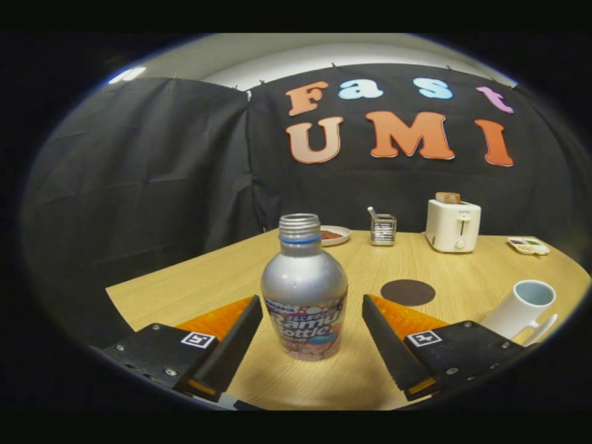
The real width of the bottle at [303, 290] is roughly 7 cm.
